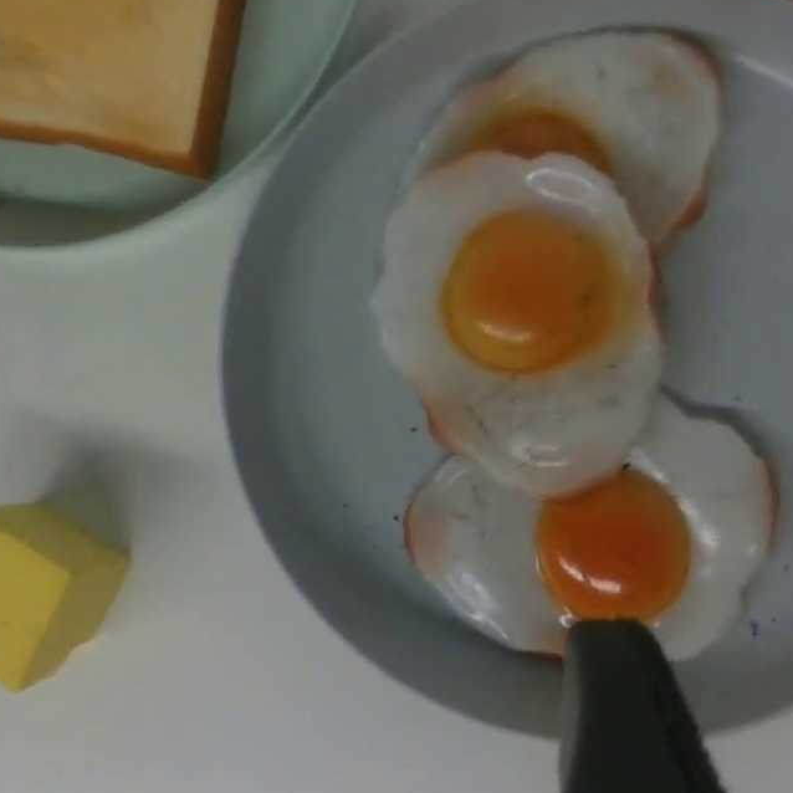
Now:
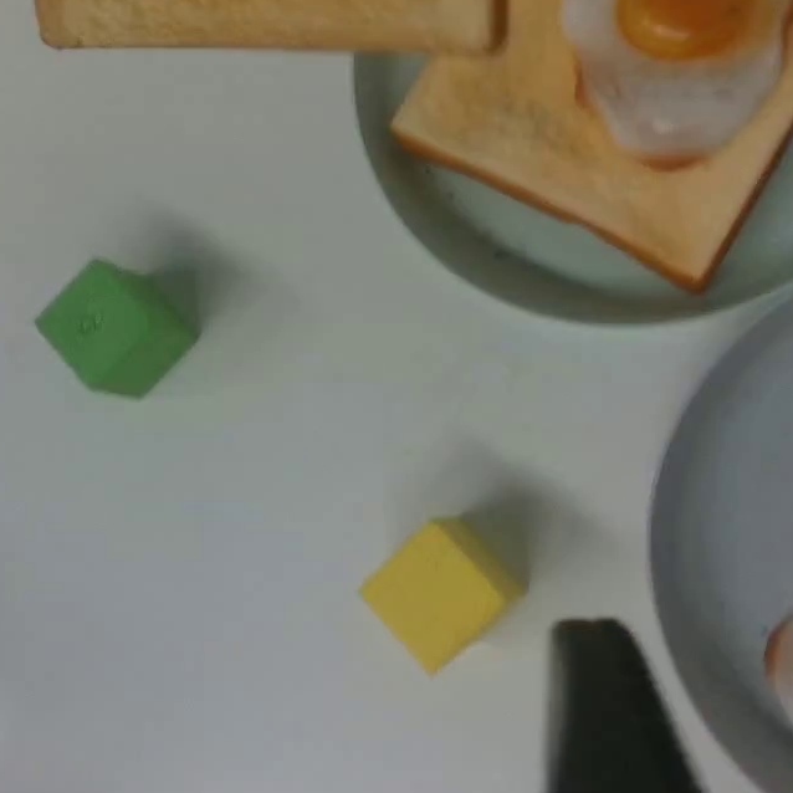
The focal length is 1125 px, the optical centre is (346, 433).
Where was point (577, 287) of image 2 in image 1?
[88, 209]
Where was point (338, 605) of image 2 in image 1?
out of view
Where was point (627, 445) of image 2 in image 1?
[195, 366]
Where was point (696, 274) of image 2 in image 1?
[185, 149]
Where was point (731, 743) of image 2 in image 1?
[381, 654]
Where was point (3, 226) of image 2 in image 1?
out of view
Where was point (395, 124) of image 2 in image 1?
out of view
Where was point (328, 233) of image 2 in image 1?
out of view
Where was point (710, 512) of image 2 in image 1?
[296, 408]
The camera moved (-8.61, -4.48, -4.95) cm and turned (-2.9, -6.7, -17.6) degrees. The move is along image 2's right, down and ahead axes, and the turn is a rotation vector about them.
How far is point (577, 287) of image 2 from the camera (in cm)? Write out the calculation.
Match in image 1: (88, 209)
Lens distortion: small
Corrected for the turn = (88, 209) rotated by (2.9, 6.7, 17.6) degrees = (307, 106)
Shift in x = 307 - 577 = -270 px
Pixels from centre = 307 - 346 = -39 px
Depth = (focal length * move right - pixels from centre * move ahead) / shift = (1125 * (-8.61) - (-39) * (-4.95)) / (-270) = (-9686.25 - 193.05) / (-270) = -9879.3 / (-270) = 36.6 cm
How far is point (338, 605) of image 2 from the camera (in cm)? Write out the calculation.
Match in image 1: out of view, so can't triangulate
Estimated depth ~ 39.0 cm
